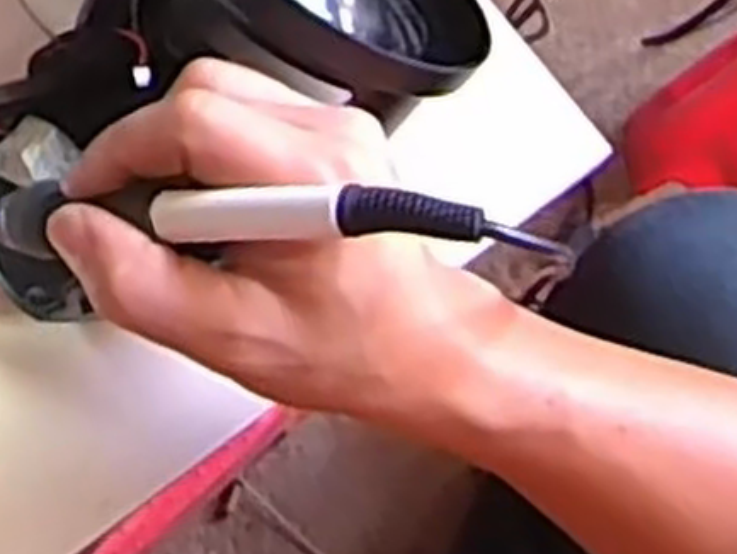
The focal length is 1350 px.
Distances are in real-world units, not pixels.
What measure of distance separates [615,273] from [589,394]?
108 millimetres

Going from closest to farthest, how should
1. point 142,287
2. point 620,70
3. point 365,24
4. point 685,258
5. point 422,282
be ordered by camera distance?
point 142,287 < point 422,282 < point 365,24 < point 685,258 < point 620,70

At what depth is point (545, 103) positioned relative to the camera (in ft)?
1.720

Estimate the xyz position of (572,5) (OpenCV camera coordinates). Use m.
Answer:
(0.149, -0.199, 1.006)

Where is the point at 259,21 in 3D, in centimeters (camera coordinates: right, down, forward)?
(-3.3, -7.8, 40.6)

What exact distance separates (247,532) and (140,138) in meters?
0.614

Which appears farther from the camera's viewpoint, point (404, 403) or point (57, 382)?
point (57, 382)

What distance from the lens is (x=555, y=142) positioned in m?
0.525

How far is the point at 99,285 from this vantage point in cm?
35.4

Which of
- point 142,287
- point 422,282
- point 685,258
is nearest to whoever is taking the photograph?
point 142,287

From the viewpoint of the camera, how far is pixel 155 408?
47.9 centimetres

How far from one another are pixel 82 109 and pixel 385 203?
16.3 centimetres

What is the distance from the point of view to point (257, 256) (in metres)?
0.361

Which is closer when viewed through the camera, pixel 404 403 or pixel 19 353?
pixel 404 403

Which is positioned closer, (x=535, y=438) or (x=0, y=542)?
(x=535, y=438)

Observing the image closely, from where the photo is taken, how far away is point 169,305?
35.3 centimetres

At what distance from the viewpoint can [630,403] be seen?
423mm

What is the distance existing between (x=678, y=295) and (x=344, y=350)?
176 mm

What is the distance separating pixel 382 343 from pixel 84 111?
5.77 inches

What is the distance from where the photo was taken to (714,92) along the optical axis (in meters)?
0.852

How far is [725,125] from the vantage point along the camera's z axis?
2.819 ft

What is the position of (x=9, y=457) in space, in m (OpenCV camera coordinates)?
(-0.128, 0.065, 0.474)

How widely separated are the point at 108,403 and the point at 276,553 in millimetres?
474
